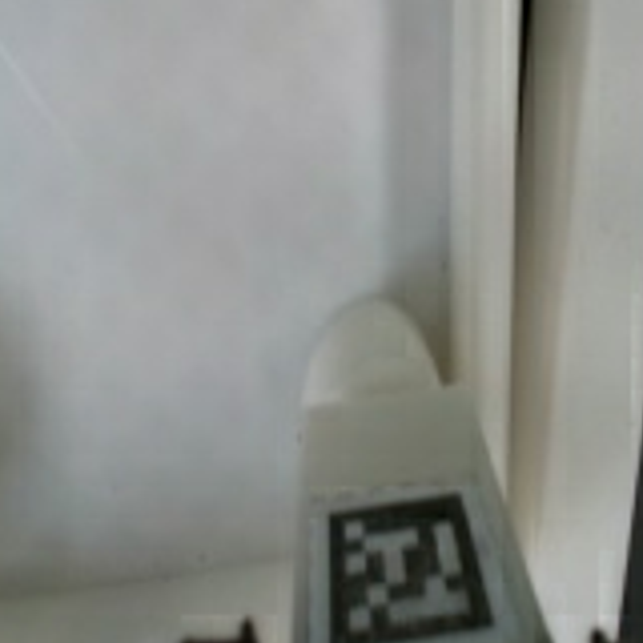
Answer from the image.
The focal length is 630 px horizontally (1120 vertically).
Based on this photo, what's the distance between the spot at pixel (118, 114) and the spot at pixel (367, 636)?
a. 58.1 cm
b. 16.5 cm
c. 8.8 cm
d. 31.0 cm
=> c.
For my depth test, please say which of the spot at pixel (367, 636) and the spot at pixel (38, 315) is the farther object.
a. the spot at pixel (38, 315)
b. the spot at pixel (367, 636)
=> a.
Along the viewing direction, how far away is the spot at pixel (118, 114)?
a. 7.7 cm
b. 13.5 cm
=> b.
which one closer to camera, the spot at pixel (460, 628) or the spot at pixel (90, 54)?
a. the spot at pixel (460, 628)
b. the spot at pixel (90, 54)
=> a.
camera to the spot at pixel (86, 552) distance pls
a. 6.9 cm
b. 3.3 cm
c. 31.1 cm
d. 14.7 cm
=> d.
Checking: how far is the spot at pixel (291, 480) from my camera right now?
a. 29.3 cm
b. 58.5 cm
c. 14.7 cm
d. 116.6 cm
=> c.
